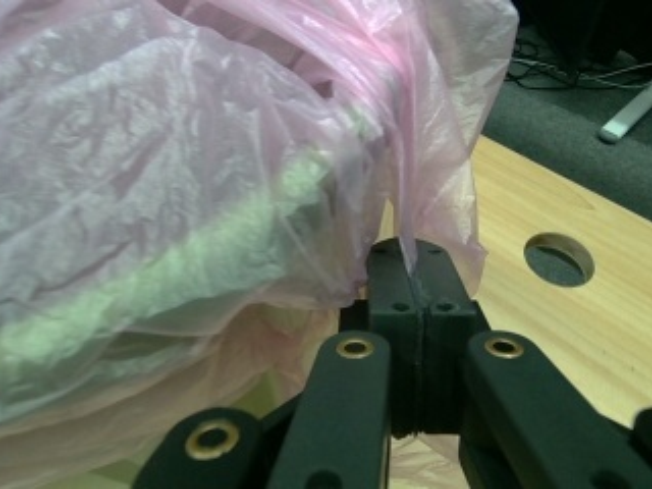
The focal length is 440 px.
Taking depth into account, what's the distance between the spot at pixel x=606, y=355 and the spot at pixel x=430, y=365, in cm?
Measured point to point, the spot at pixel x=606, y=355 and the spot at pixel x=430, y=365 are 23.7 cm apart.
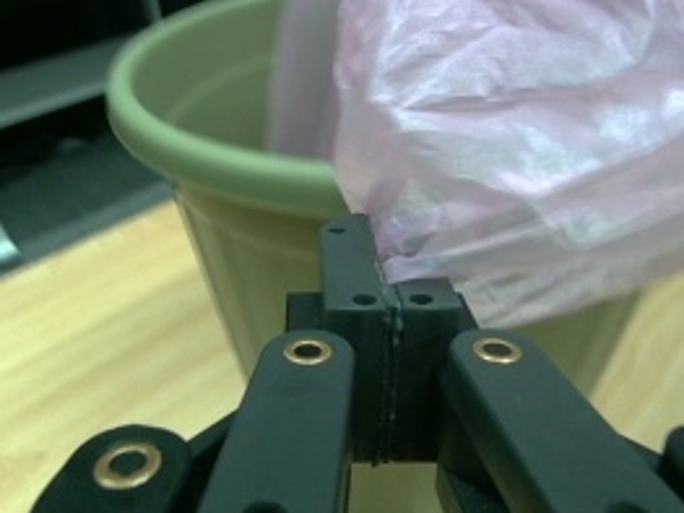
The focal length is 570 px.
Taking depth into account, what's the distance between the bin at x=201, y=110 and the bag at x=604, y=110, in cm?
Measured point to point, the bin at x=201, y=110 and the bag at x=604, y=110 are 18.6 cm apart.
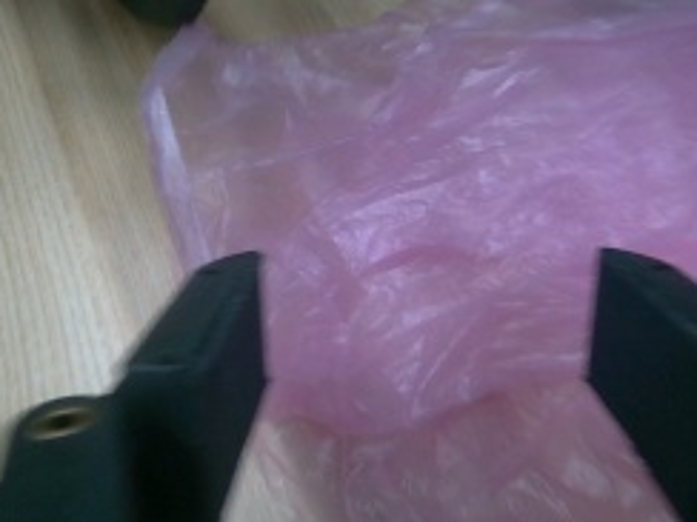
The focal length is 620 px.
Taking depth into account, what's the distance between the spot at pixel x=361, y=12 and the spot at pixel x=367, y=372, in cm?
Measured point to point, the spot at pixel x=361, y=12 and the spot at pixel x=367, y=372 are 11.6 cm apart.
